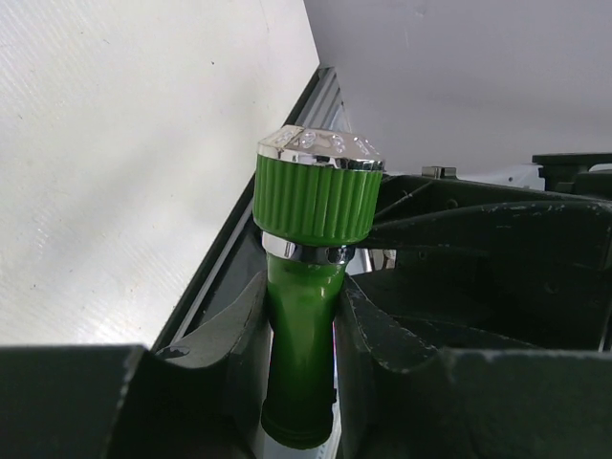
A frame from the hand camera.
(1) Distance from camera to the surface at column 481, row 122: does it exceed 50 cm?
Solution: yes
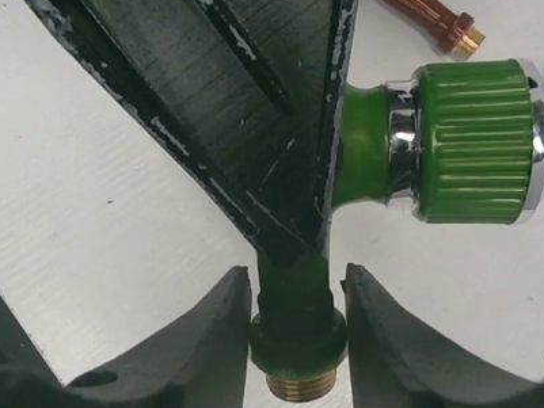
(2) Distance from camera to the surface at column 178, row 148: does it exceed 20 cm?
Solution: no
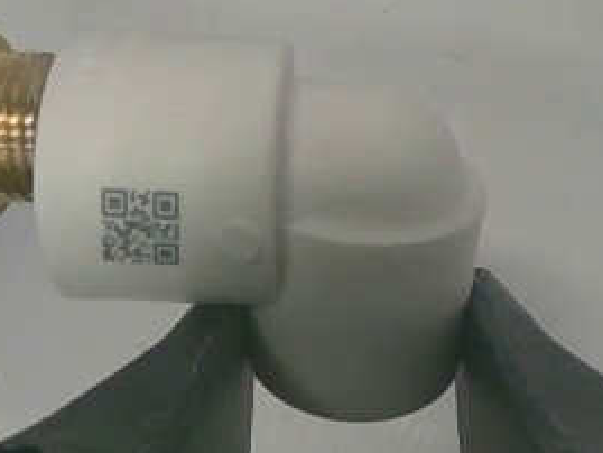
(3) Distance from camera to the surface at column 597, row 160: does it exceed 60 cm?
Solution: no
